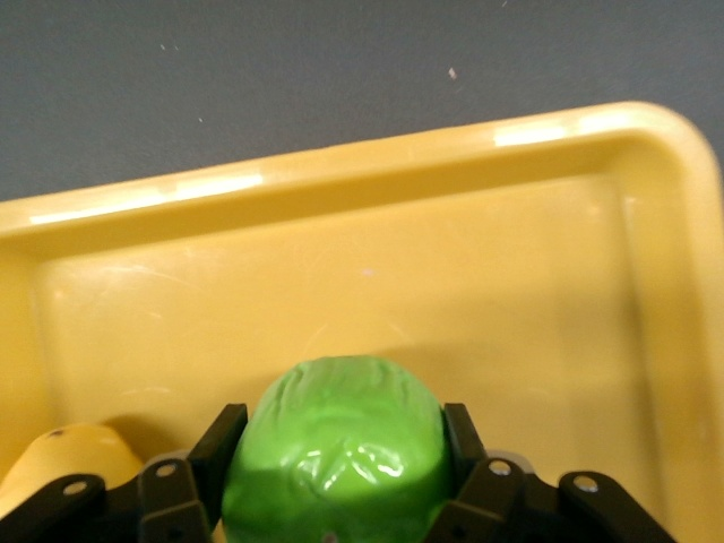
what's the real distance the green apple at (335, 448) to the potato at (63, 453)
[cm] Roughly 13.0cm
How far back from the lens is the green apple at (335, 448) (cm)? Roughly 11.7cm
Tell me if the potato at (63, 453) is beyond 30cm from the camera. No
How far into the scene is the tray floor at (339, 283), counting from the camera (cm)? Roughly 21.1cm
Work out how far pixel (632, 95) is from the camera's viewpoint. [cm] Roughly 21.0cm
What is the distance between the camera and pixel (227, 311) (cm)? Roughly 21.1cm
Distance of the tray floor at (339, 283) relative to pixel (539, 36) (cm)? Roughly 15.3cm
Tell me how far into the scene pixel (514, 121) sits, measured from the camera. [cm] Roughly 18.6cm
